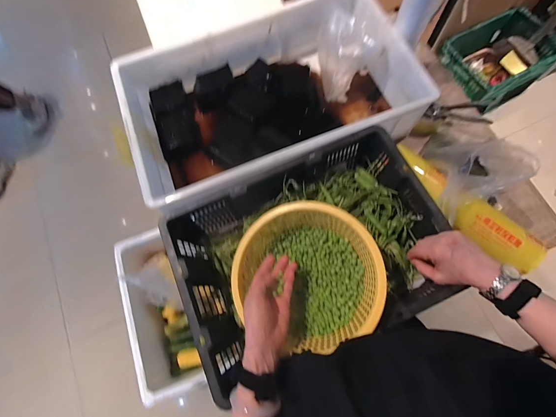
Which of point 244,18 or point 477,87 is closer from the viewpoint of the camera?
point 244,18

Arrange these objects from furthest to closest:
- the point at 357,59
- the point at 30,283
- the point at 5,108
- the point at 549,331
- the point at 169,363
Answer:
the point at 5,108, the point at 30,283, the point at 169,363, the point at 357,59, the point at 549,331

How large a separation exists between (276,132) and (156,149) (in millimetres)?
318

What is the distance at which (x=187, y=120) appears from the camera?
717mm

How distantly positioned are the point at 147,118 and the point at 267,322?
1.920 ft

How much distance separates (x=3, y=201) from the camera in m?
1.49

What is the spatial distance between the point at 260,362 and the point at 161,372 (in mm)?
887

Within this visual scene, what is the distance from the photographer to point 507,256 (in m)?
0.54

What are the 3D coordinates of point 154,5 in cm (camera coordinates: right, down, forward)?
(-34.6, -56.9, 79.5)

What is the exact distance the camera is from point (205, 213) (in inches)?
22.75

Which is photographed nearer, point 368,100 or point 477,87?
point 368,100

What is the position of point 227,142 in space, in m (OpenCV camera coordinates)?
(-0.119, -0.158, 0.668)

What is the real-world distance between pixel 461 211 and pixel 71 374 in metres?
1.65

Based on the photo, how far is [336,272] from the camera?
498 millimetres

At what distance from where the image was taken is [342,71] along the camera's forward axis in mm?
673

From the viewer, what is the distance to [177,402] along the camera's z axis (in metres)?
1.78

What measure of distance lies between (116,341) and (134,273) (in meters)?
0.70

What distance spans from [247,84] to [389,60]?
0.37 m

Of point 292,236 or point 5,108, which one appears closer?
point 292,236

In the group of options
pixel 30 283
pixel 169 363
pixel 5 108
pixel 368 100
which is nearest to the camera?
pixel 368 100

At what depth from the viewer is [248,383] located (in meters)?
0.38

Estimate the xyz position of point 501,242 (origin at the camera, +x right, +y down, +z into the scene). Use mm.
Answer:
(444, 68, 534)

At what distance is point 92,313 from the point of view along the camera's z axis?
1.40 meters
